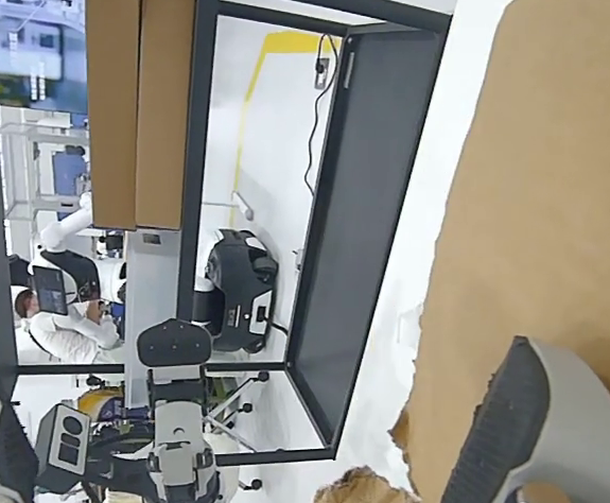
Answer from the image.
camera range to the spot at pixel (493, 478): 0.082m
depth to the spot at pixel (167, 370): 0.398m
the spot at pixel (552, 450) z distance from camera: 0.077m
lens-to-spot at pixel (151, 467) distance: 0.376m
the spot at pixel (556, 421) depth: 0.079m
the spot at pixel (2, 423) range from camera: 0.095m
